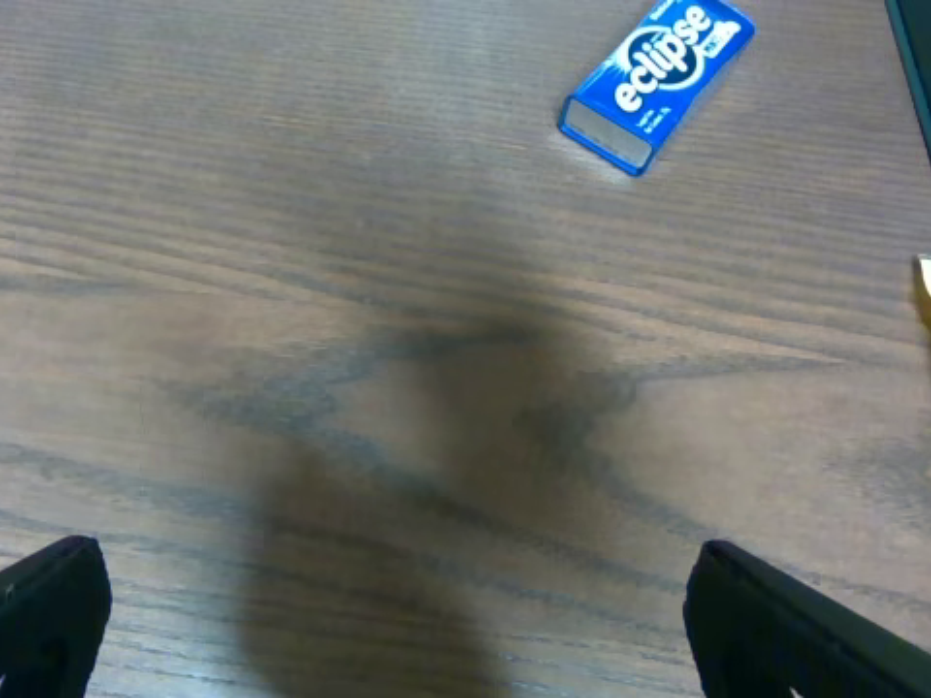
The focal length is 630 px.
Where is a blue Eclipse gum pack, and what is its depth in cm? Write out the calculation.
Position in the image: (623, 113)
Edges: (621, 47), (690, 103)
Size in the image = √((690 − 621)² + (103 − 47)²) = 89 px
True size ≈ 3.4 cm
Distance = focal length × true size ÷ size in the image = 630 × 3.4 ÷ 89 = 24.1 cm
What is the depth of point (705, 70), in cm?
23.3
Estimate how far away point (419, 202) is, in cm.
23.7
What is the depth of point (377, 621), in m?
0.184
